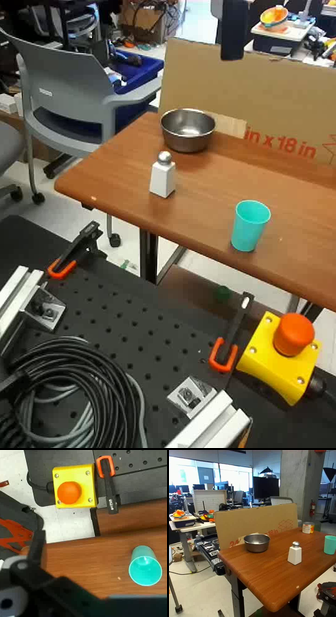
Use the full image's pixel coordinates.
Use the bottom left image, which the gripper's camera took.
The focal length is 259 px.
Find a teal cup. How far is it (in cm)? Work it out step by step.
Pixel: (145, 568)
Edge pixels: (145, 545), (145, 586)
Size in pixels = 586 − 545 = 41 px
Physical size ≈ 6.9 cm
Depth = focal length × physical size / size in pixels = 259 × 6.9 / 41 = 43.6 cm
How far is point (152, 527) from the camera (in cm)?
105.5
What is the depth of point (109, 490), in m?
0.47
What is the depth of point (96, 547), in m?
0.48
